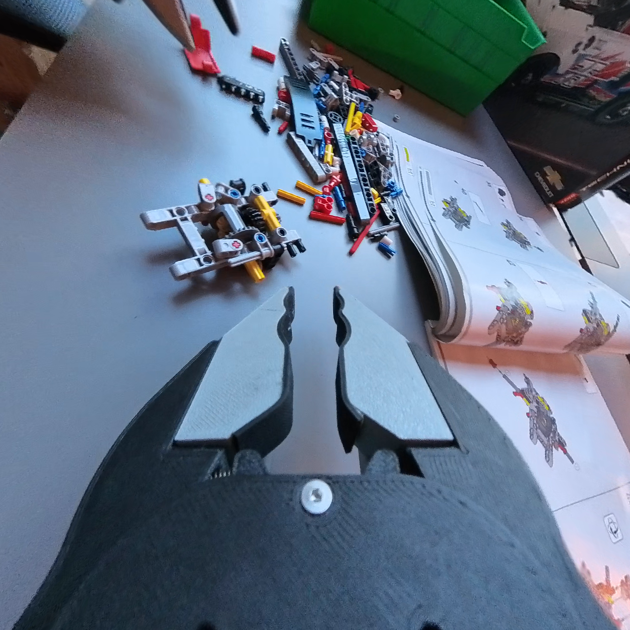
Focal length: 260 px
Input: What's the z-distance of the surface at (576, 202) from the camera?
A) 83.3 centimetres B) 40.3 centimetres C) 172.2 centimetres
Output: B
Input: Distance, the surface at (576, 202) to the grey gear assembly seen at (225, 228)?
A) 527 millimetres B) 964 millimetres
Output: A
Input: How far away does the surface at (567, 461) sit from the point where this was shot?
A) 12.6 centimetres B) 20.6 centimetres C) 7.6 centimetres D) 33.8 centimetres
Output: B
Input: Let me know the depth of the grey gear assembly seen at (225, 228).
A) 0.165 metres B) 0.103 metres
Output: A
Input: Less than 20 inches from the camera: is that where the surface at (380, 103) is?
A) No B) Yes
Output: B
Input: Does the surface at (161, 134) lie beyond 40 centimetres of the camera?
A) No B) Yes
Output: A
